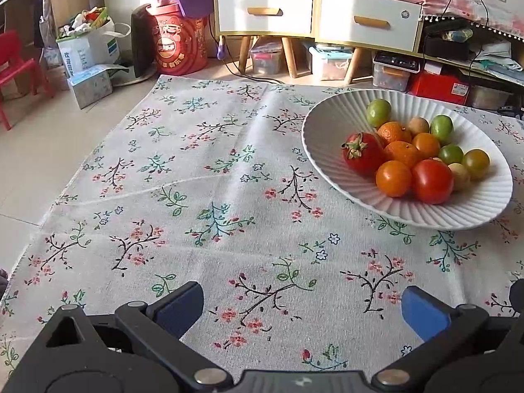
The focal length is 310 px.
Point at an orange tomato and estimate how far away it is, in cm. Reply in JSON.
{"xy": [394, 175], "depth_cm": 23.4}
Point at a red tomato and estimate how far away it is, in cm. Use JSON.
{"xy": [433, 177], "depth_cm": 23.1}
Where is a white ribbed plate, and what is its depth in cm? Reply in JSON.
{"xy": [338, 117], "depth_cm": 30.7}
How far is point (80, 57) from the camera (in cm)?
101.8
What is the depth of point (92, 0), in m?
1.08
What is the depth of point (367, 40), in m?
0.99
